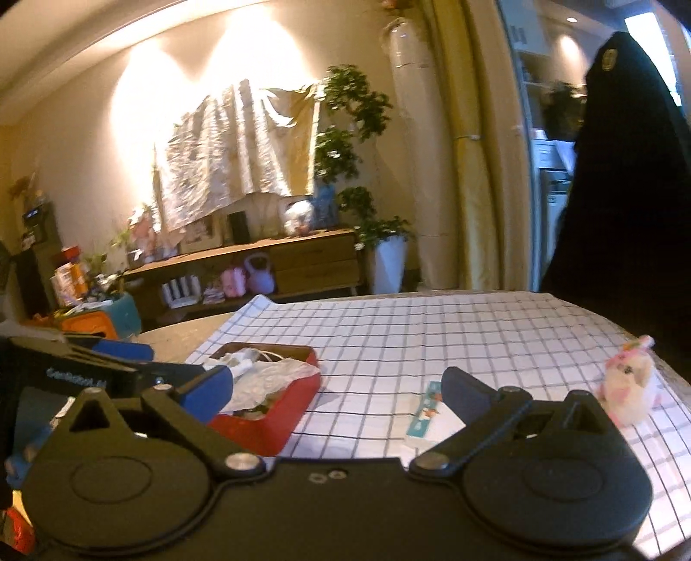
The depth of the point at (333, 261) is 1.89 metres.
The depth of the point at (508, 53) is 1.14 metres.
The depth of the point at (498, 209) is 1.56 metres.
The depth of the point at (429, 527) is 0.04 metres.
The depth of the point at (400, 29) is 1.40 metres.
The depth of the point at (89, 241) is 2.00 metres.
